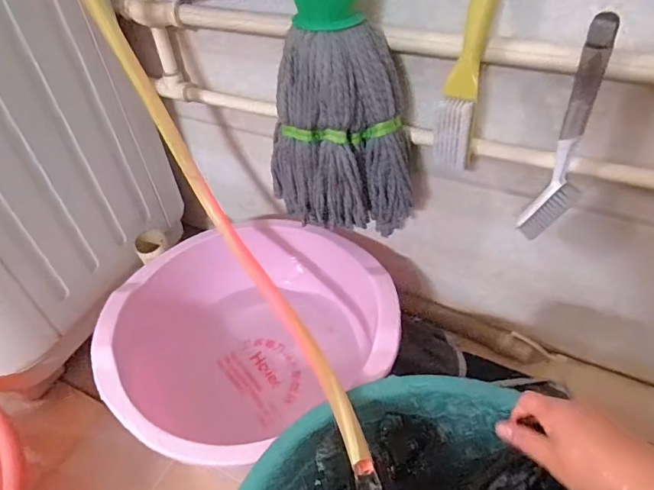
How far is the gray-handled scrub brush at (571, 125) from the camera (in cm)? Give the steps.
Opposite edges: (616, 14), (532, 239)
True span parallel to the image plane ≈ 24.4 cm
Span in the image = sqrt((616 - 532)^2 + (239 - 14)^2) = 240 px
Focal length ≈ 470 px
Depth = focal length * true span / span in the image = 470 * 24.4 / 240 = 47.8 cm
